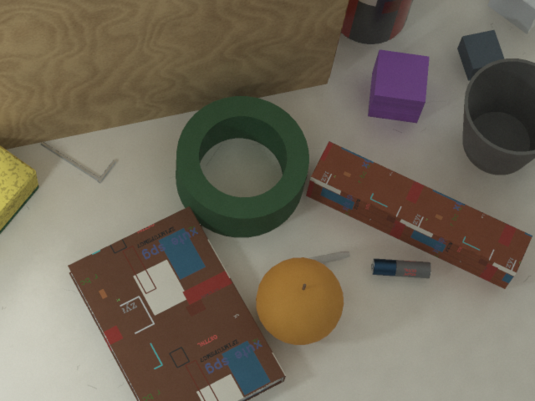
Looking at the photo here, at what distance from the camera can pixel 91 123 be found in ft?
4.35

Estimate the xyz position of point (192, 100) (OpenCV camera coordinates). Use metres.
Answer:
(-0.066, -0.089, 1.337)

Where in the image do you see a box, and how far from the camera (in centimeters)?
(418, 215), 128.7 centimeters

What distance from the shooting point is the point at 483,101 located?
4.441 feet

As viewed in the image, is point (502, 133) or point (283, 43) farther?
point (502, 133)

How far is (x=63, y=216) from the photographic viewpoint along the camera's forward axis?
1313mm

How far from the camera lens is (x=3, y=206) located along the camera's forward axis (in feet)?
4.18

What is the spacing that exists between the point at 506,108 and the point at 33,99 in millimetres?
427

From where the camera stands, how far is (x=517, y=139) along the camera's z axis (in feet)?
4.48

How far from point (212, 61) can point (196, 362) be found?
25.4 centimetres

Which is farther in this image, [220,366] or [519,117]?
[519,117]

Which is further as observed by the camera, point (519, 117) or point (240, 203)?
point (519, 117)

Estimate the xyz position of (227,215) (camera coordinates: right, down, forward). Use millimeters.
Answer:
(-34, 13, 1273)

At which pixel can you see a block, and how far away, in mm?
[479,51], 1373 mm

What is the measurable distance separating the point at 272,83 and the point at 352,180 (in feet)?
0.40

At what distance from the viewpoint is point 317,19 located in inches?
49.22

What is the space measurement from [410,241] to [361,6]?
212 millimetres

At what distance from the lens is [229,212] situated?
50.15 inches

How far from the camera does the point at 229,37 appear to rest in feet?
4.06
